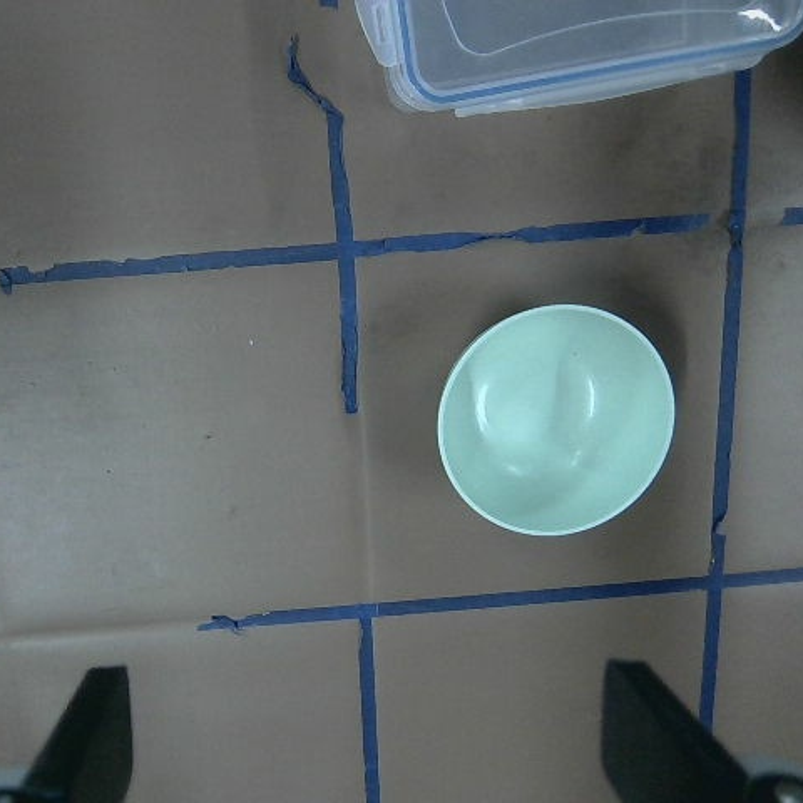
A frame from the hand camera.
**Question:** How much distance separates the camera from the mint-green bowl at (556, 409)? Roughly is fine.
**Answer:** Its depth is about 49cm.

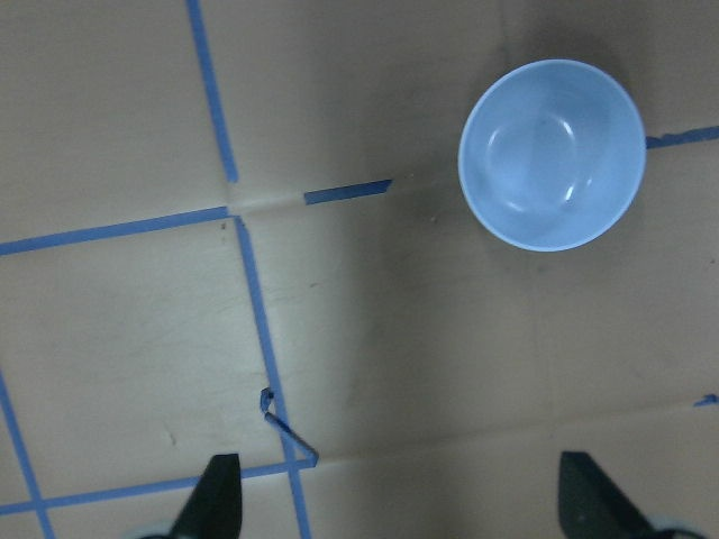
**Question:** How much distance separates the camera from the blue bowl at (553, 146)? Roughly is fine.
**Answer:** Its depth is about 42cm.

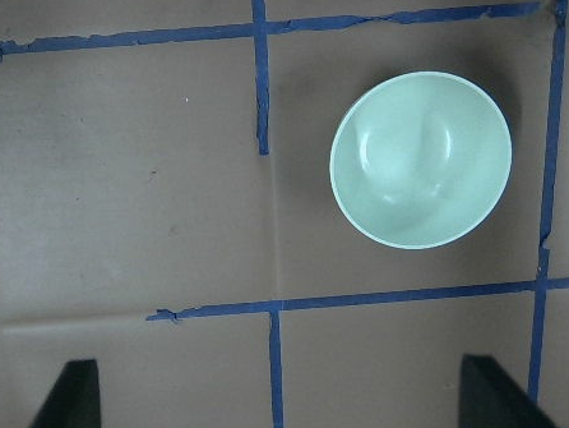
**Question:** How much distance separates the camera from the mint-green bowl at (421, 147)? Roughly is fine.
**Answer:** Its depth is about 49cm.

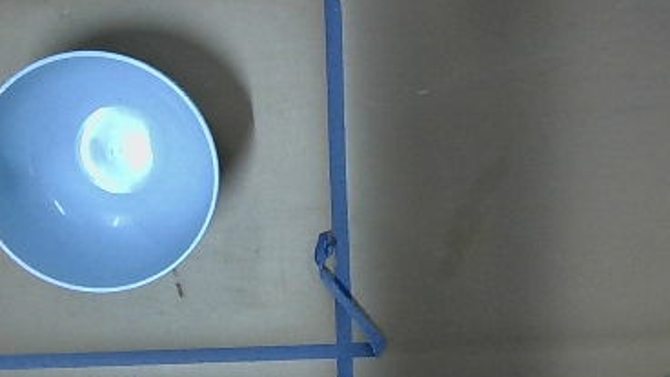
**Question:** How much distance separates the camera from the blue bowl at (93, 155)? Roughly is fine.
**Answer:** Its depth is about 51cm.

